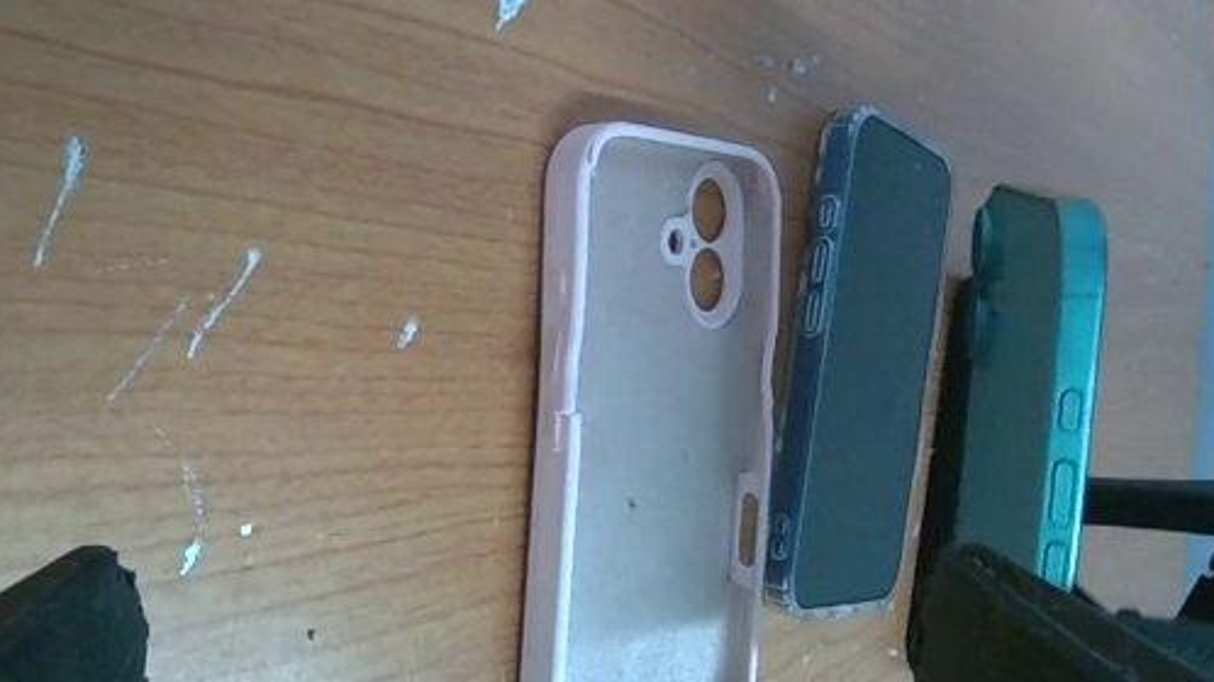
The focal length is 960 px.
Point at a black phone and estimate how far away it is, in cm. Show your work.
Location: (869, 300)
Opposite edges: (823, 613), (893, 123)
Apparent span = √((893 - 823)² + (613 - 123)²) = 495 px
Real span ≈ 14.8 cm
Distance from the camera = focal length · real span / apparent span = 960 · 14.8 / 495 = 28.7 cm
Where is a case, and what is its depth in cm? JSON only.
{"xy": [656, 386], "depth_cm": 22.9}
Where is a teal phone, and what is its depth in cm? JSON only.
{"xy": [1029, 510], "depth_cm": 23.1}
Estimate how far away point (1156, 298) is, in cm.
57.5
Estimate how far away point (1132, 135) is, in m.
0.52
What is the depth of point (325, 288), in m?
0.17
